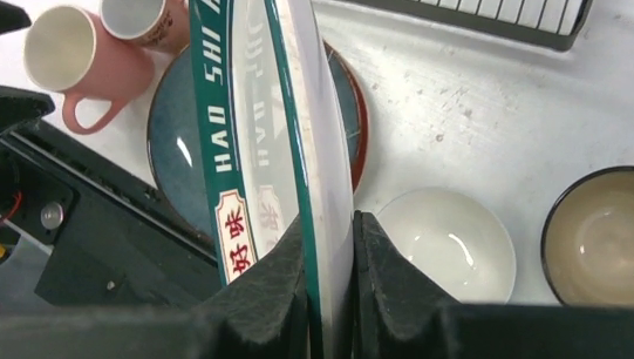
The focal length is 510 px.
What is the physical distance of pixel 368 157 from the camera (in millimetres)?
481

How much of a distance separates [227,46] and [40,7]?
501 mm

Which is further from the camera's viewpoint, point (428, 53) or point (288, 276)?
point (428, 53)

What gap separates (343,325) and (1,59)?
0.676 metres

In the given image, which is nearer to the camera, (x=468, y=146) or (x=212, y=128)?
(x=212, y=128)

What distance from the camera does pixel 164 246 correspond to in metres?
0.548

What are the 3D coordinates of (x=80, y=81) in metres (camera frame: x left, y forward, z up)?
(0.212, 0.463, 0.088)

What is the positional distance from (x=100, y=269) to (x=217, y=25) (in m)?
0.421

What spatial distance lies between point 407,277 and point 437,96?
396 mm

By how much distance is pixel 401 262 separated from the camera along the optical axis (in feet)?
0.327

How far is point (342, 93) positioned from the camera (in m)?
0.441

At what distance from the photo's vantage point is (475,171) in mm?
450

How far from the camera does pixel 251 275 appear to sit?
94 millimetres

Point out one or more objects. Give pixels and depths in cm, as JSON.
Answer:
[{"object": "red plate", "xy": [359, 122], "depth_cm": 43.7}]

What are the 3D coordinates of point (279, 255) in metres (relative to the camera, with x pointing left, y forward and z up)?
(0.007, 0.105, -0.015)

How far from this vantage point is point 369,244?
0.109 m

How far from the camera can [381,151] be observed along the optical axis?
18.80 inches

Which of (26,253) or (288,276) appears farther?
(26,253)
